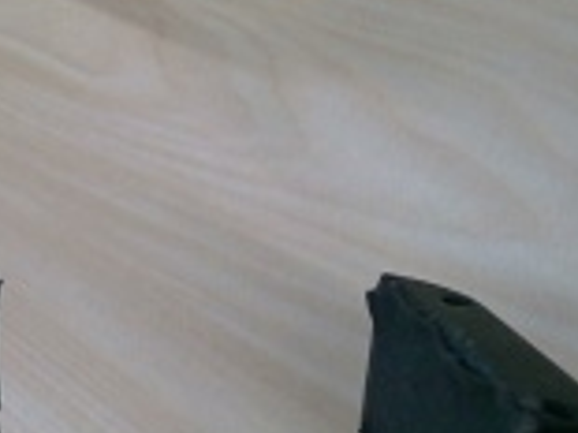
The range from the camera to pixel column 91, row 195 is 8.6in.
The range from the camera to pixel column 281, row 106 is 8.4in.
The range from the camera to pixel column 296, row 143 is 8.2in.
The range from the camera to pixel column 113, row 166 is 8.7in.
